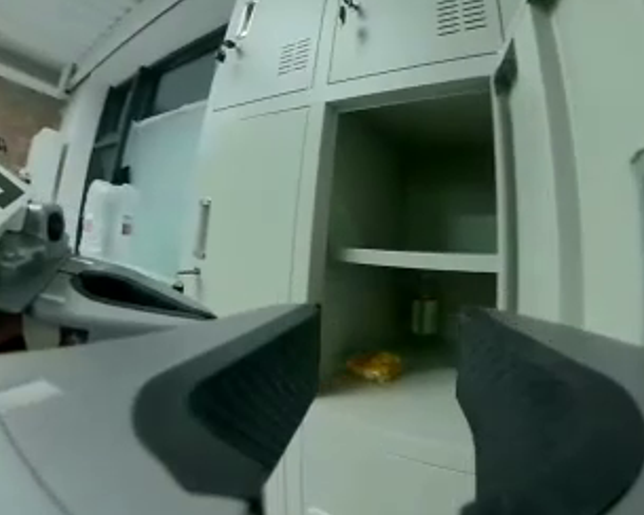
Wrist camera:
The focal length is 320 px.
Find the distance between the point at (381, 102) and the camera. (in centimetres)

38.7cm

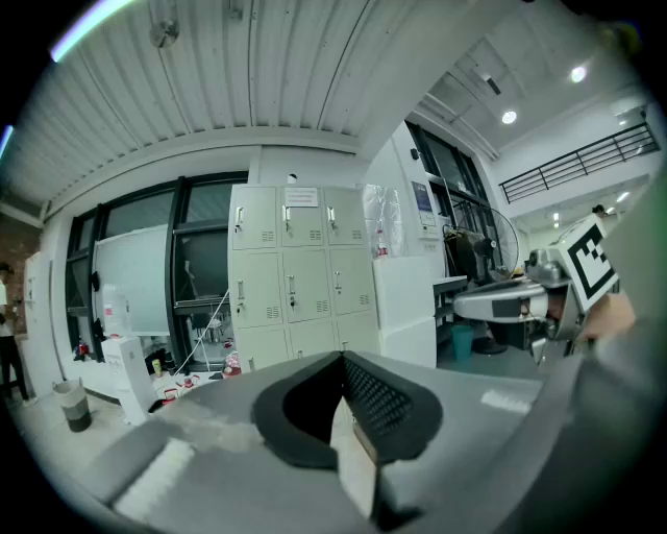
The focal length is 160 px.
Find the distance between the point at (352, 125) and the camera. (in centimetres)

141.5cm

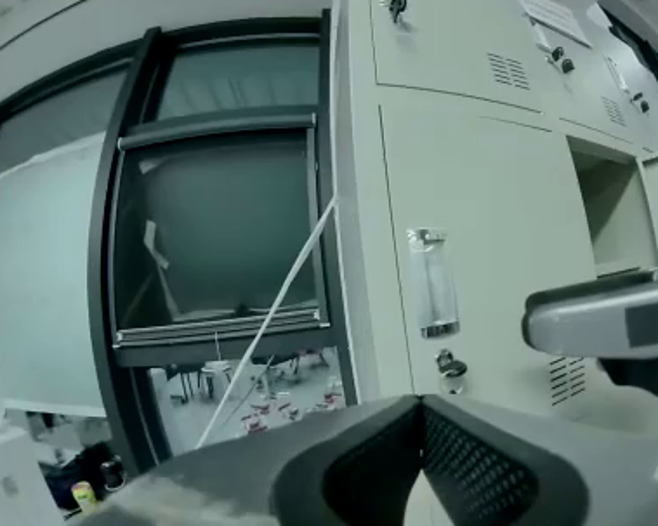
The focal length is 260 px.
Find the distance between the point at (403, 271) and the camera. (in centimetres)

23.3cm

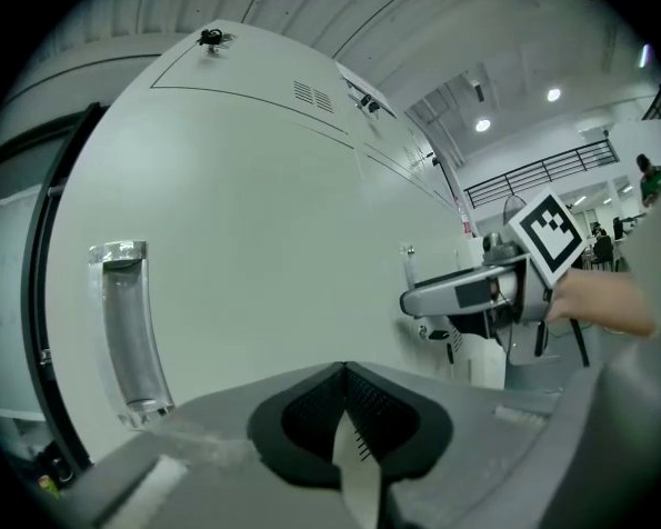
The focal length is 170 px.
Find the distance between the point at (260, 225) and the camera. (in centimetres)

11.3cm

